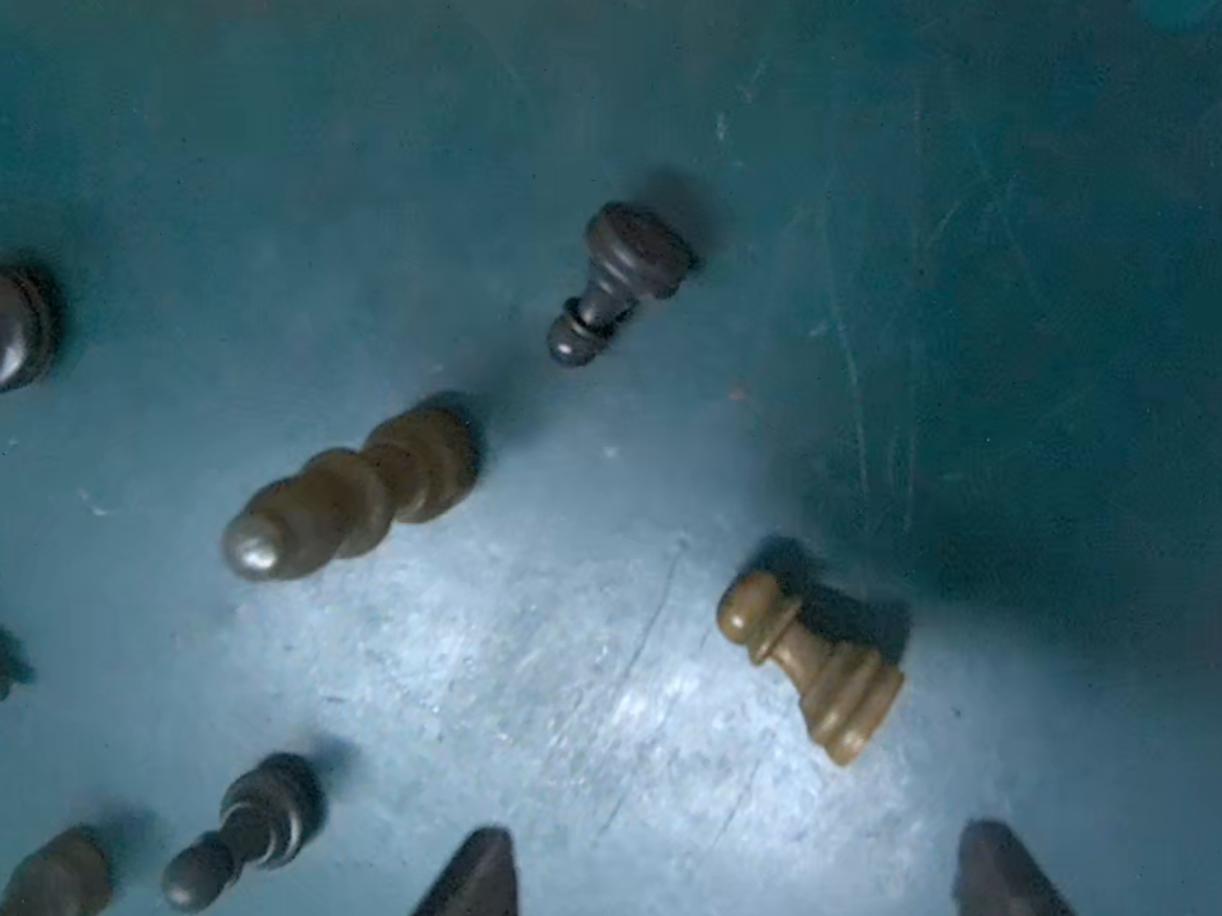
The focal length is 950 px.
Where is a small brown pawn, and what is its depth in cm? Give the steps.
Position in the image: (844, 680)
Opposite edges: (720, 602), (879, 726)
Size in pixels = sqrt((879 - 720)^2 + (726 - 602)^2) = 202 px
Real size: about 2.8 cm
Distance from the camera = focal length * real size / size in pixels = 950 * 2.8 / 202 = 13.2 cm
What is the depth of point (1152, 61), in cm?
13.3
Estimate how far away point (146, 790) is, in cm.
17.5
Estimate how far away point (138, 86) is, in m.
0.165
